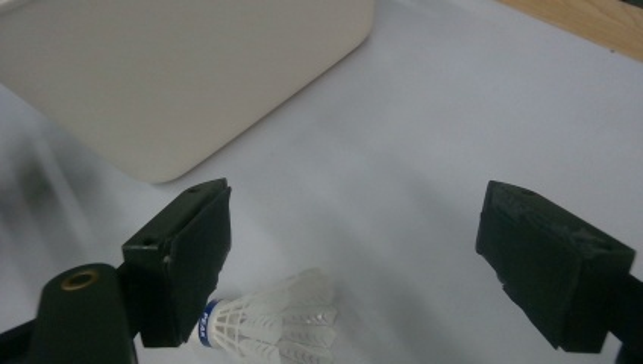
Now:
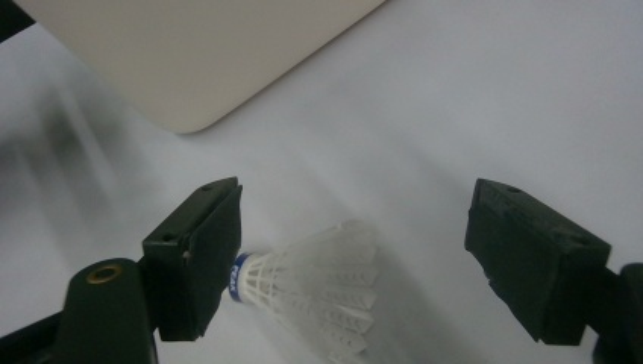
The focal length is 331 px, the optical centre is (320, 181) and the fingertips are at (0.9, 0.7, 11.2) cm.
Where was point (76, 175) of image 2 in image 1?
[49, 224]
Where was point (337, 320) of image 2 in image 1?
[300, 359]
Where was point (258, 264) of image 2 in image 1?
[226, 311]
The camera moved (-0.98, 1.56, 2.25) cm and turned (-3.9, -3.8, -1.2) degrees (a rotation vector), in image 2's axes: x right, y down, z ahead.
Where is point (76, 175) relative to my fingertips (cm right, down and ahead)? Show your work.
In image 1: (49, 224)
Lens distortion: small
Without the rotation = (49, 224) rotated by (3.9, 3.8, 1.2) degrees = (85, 195)
Disparity in y = 195 - 175 = 20 px
Pixels from centre = 195 - 181 = 14 px
Depth = (focal length * move down - pixels from centre * move ahead) / disparity = (331 * 1.56 - 14 * 2.25) / 20 = (516.36 - 31.5) / 20 = 484.86 / 20 = 24.2 cm
Right of the camera: about -18.1 cm
Down from the camera: about -0.5 cm
From the fingertips = (right, down, depth) - fingertips = (-18.1, -0.5, 24.2) - (0.9, 0.7, 11.2) = (-19.0, -1.2, 13.0) cm
Would closing now pinch that exact spot? no
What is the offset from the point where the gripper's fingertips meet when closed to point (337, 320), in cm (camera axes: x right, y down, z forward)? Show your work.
In image 1: (300, 359)
Lens distortion: small
Without the rotation = (300, 359) rotated by (3.9, 3.8, 1.2) degrees = (319, 330)
Disparity in x = 319 - 337 = -18 px
Pixels from centre = 319 - 320 = -1 px
Depth = (focal length * move right - pixels from centre * move ahead) / disparity = (331 * (-0.98) - (-1) * 2.25) / (-18) = (-324.38 - (-2.25)) / (-18) = -322.13 / (-18) = 17.9 cm
Right of the camera = (x - centre x) * depth / focal length = (337 - 320) * 17.9 / 331 = 0.9 cm
Down from the camera = (y - centre y) * depth / focal length = (320 - 181) * 17.9 / 331 = 7.5 cm
From the fingertips = (right, down, depth) - fingertips = (0.9, 7.5, 17.9) - (0.9, 0.7, 11.2) = (0.0, 6.8, 6.7) cm
Would closing now pinch that exact spot? no
